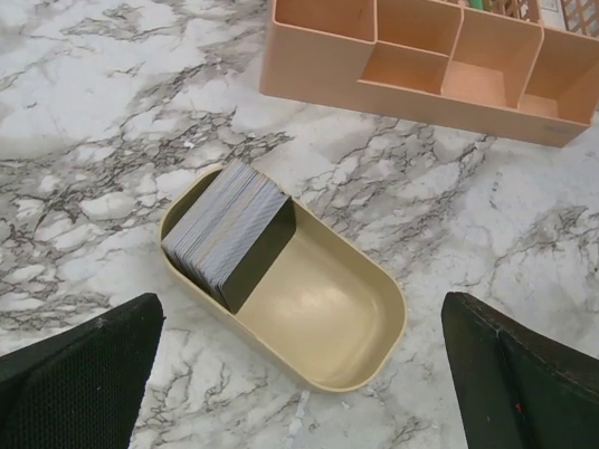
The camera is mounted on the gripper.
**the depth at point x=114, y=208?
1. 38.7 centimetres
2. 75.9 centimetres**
1. 38.7 centimetres

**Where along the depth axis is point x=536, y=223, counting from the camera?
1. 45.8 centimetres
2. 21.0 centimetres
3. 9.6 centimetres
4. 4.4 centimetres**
1. 45.8 centimetres

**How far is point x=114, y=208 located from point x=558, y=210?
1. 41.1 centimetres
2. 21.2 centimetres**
1. 41.1 centimetres

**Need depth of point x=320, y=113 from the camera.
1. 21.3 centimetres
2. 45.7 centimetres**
2. 45.7 centimetres

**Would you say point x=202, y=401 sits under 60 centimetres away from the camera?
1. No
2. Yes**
2. Yes

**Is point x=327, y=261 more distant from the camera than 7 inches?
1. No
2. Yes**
2. Yes

